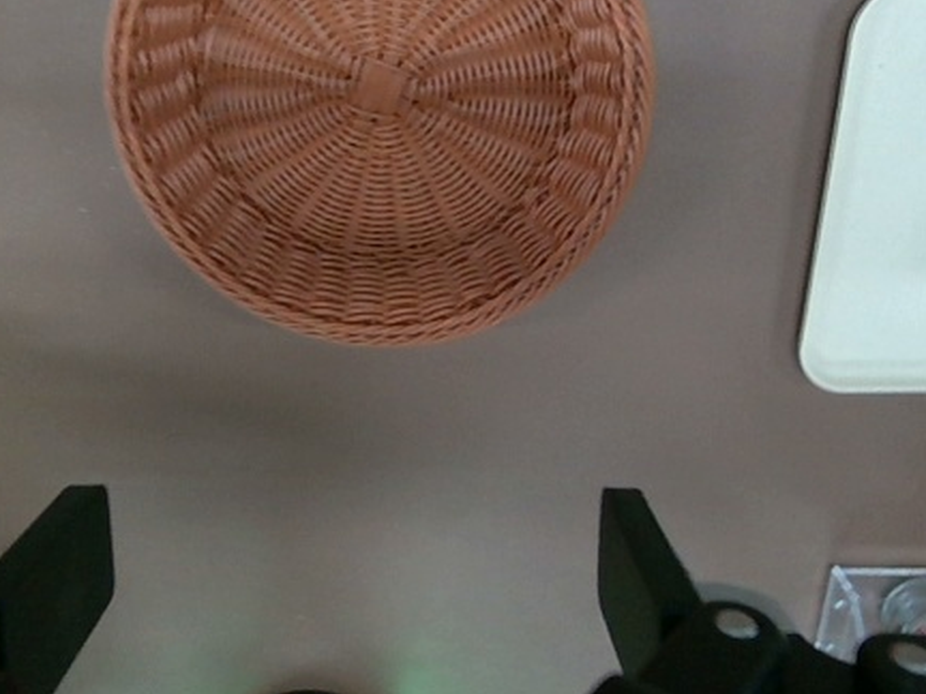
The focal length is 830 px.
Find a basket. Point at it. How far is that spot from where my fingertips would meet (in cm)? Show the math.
Where the fingertips would meet: pixel (362, 500), depth ≈ 16.3 cm
Basket: pixel (382, 82), depth ≈ 48.5 cm
Forward = object depth - fingertip depth = 48.5 - 16.3 = 32.2 cm
Right of the fingertips ≈ -1.2 cm
Down from the fingertips ≈ -14.1 cm
Total distance = sqrt(forward^2 + right^2 + down^2) = sqrt(32.2^2 + (-1.2)^2 + (-14.1)^2) = 35.2 cm
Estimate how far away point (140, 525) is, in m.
0.618
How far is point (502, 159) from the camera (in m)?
0.499
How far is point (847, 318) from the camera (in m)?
0.541
